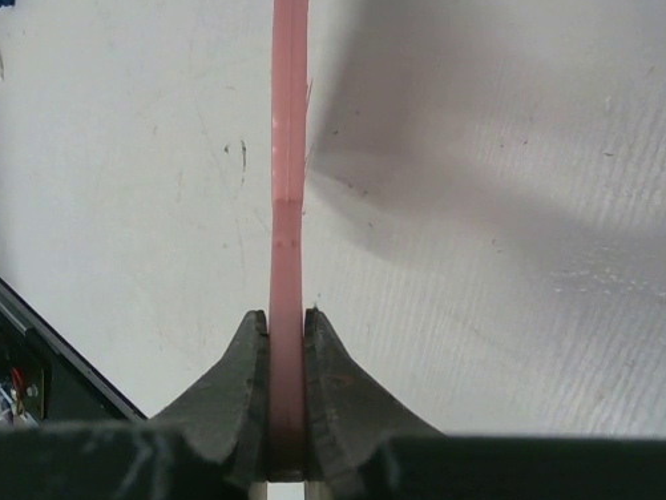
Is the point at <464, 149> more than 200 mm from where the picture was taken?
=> yes
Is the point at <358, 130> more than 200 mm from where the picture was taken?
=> yes
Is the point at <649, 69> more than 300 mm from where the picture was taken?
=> no
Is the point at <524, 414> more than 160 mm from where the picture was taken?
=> yes
